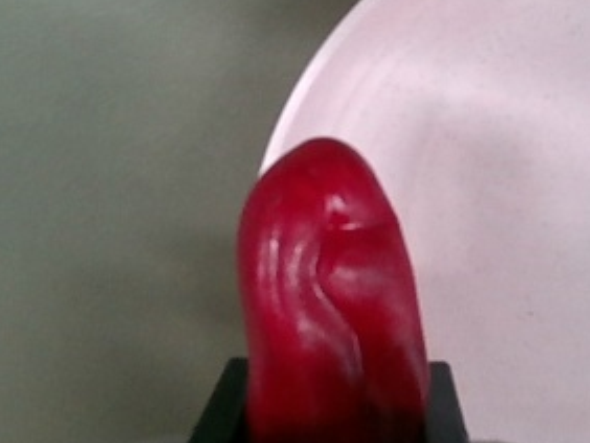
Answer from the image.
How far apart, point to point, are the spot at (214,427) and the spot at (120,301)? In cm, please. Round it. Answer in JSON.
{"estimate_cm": 11}
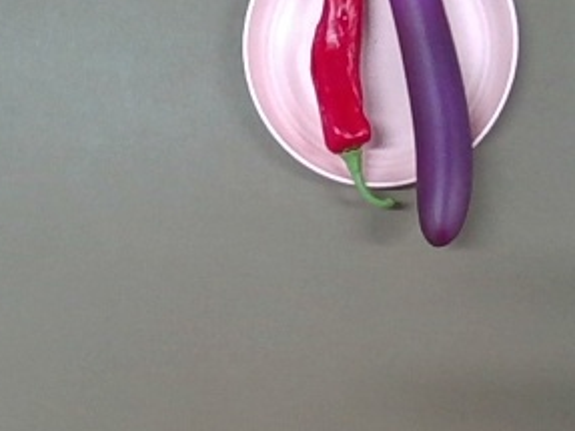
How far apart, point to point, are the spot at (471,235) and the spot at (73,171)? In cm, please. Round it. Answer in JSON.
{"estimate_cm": 32}
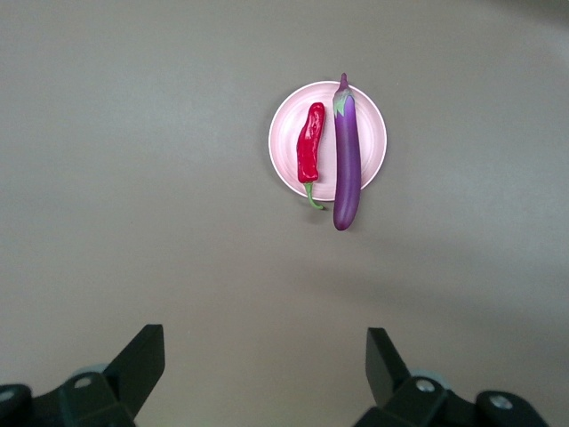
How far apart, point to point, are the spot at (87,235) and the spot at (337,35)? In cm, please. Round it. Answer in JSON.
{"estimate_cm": 58}
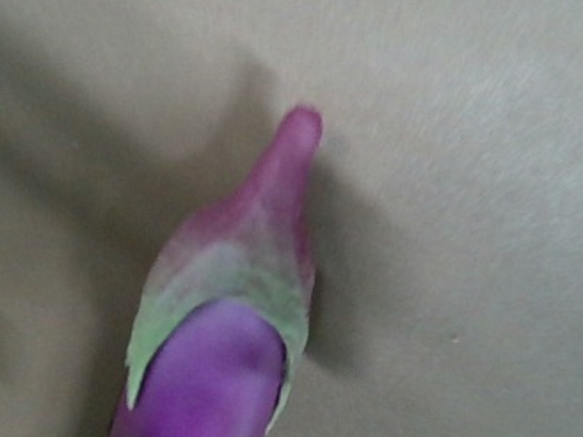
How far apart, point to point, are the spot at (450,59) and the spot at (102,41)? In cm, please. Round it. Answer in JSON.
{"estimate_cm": 8}
